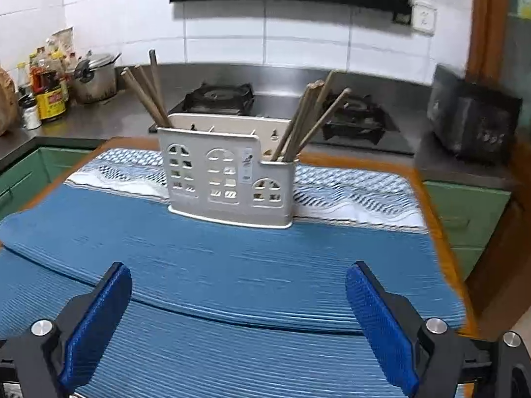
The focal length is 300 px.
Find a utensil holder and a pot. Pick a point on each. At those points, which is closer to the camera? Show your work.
Utensil holder: at (220, 179), depth: about 40.9 cm
Pot: at (94, 84), depth: about 108.2 cm
Compare the depths: 40.9 < 108.2
Answer: utensil holder
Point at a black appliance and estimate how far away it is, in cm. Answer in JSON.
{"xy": [474, 119], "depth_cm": 61.0}
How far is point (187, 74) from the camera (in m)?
1.180
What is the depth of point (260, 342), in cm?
28.4
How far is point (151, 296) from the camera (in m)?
0.326
